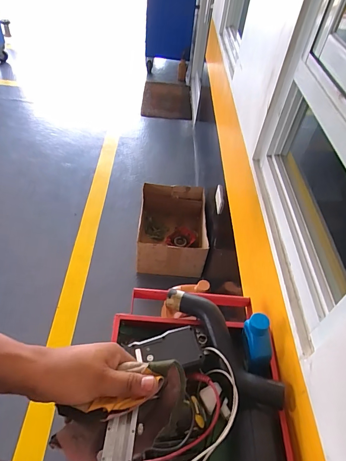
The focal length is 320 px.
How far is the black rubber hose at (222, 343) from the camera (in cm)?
65.2
